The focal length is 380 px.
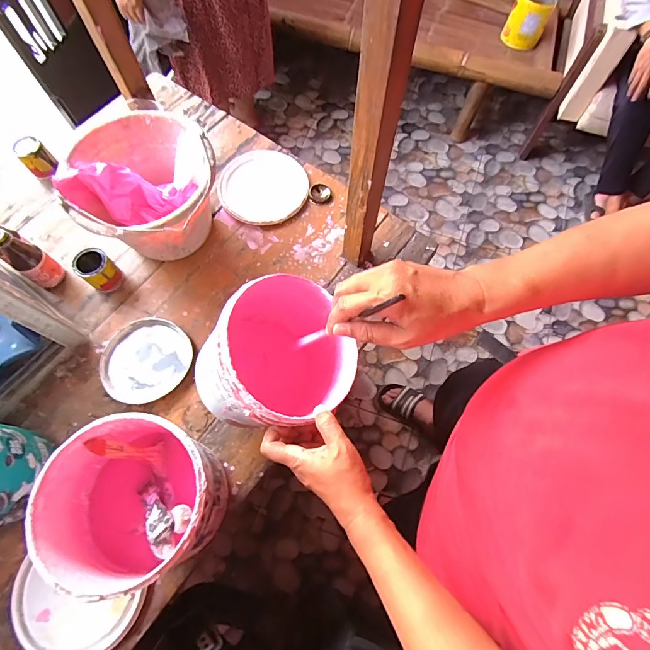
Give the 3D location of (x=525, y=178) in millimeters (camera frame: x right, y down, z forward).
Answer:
(913, -666, 1751)

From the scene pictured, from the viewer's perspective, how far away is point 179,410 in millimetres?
637

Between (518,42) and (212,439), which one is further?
(518,42)

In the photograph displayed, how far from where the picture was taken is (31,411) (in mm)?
640

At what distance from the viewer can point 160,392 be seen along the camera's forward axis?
0.639m

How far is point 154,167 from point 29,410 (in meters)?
0.491

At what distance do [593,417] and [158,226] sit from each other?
0.580 meters

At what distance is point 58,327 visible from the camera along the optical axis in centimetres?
61.1

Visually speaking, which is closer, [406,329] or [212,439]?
[406,329]

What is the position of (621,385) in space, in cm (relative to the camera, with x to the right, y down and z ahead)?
(19.8, 4.0, 25.7)

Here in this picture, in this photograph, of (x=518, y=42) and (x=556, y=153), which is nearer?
(x=518, y=42)

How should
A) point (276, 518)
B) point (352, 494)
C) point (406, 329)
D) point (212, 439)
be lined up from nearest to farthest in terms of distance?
point (406, 329), point (352, 494), point (212, 439), point (276, 518)

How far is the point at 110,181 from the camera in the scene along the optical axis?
1.998 feet

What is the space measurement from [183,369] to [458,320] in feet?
1.589

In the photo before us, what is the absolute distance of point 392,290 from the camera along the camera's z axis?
13.07 inches

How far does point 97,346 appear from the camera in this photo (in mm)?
682

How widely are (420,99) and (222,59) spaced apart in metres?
1.003

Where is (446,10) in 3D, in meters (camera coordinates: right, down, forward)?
(0.554, -1.431, 1.750)

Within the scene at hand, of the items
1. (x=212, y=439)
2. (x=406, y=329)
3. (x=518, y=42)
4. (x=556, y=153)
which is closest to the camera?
(x=406, y=329)

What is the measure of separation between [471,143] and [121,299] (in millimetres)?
1740

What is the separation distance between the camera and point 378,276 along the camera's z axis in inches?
13.70

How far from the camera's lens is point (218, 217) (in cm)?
78.7

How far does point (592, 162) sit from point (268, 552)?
2.134m
